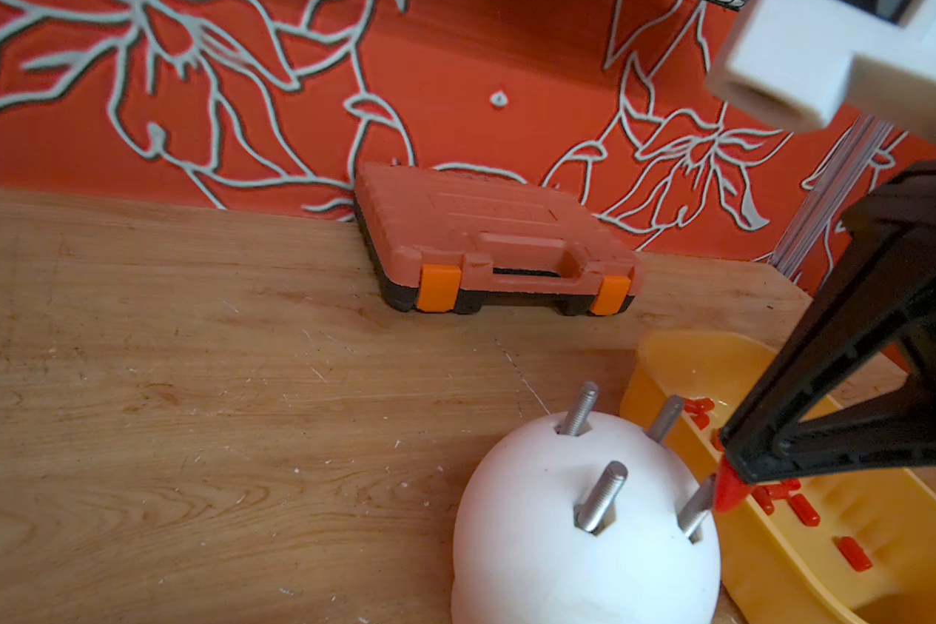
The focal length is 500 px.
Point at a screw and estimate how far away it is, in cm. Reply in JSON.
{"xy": [593, 507], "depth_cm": 17.3}
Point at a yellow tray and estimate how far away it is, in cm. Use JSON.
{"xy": [840, 622], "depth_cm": 24.3}
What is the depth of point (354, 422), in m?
0.33
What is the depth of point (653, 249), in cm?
75.6
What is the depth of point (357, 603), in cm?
24.5
